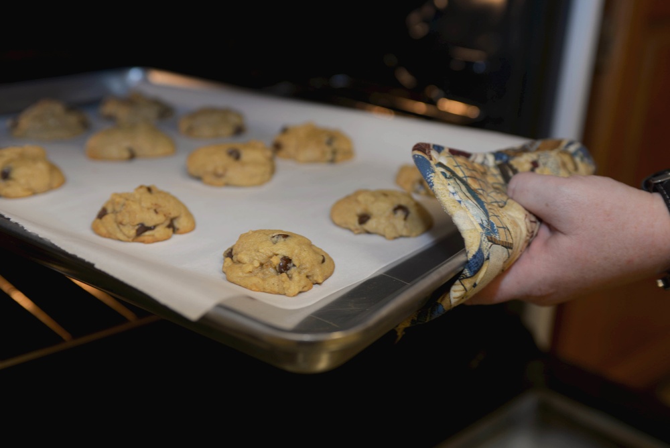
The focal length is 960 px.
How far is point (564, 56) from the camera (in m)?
0.858
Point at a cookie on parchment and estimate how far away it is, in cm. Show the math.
Location: (276, 263)
Opposite edges: (224, 259), (333, 267)
Span in pixels = sqrt((333 - 224)**2 + (267 - 259)**2) = 109 px
True span ~ 6.8 cm
Depth = focal length * true span / span in pixels = 960 * 6.8 / 109 = 59.9 cm
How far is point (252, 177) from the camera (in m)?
0.773
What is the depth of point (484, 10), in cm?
82.1
